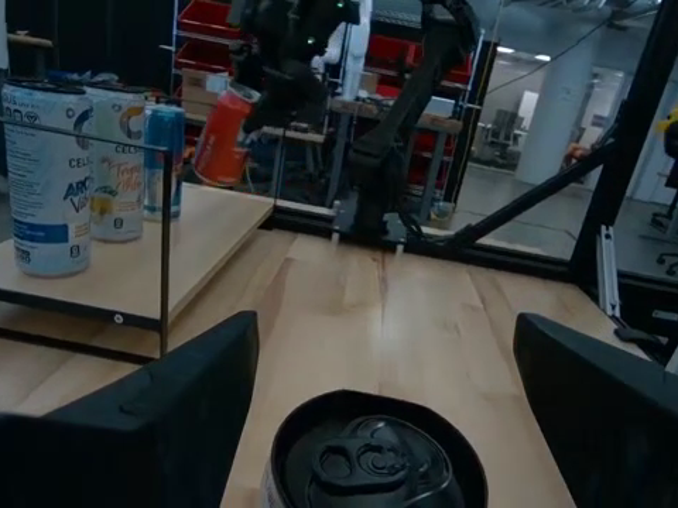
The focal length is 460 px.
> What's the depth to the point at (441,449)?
12.3 centimeters from the camera.
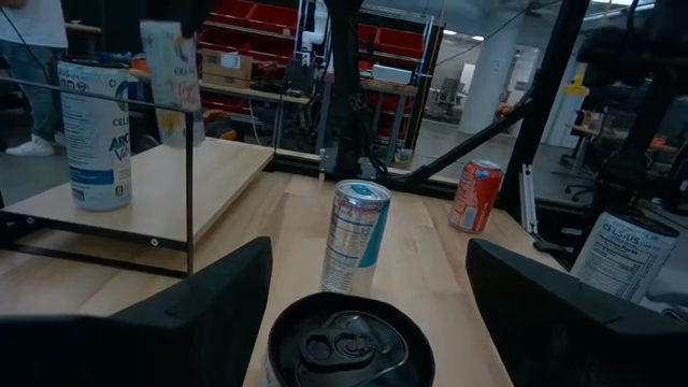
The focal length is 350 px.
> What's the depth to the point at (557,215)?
76.9 centimeters from the camera.
